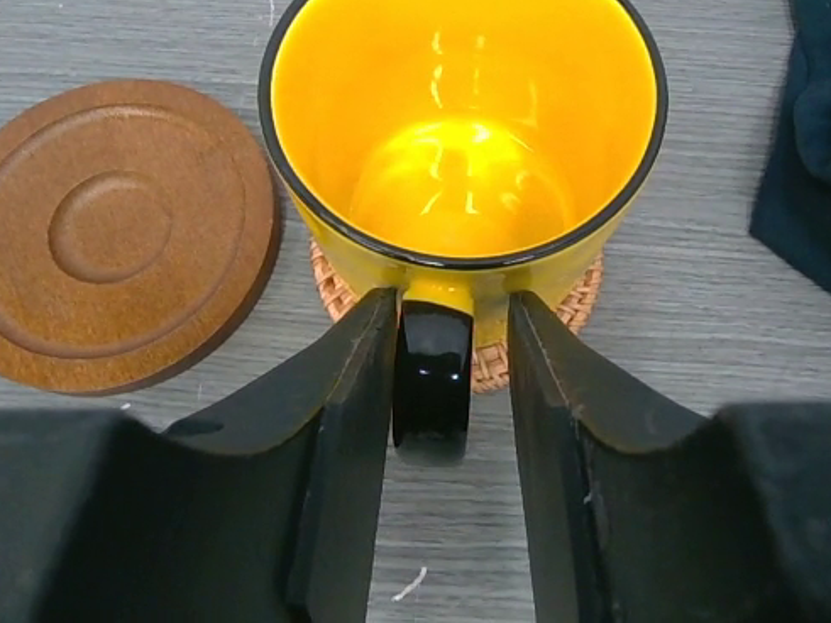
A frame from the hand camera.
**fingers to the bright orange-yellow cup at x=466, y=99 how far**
Roughly 5.5 cm

